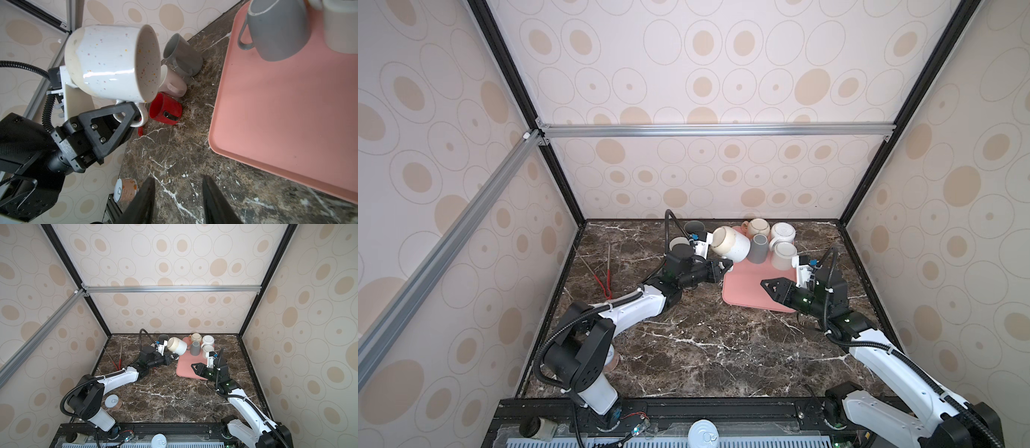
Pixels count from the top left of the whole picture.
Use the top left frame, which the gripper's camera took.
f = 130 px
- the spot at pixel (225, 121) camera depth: 29.4 cm.
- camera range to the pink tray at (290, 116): 20.6 cm.
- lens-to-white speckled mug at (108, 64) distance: 12.9 cm.
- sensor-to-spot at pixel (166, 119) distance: 39.5 cm.
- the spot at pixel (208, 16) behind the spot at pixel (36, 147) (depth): 29.2 cm.
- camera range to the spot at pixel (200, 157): 31.9 cm.
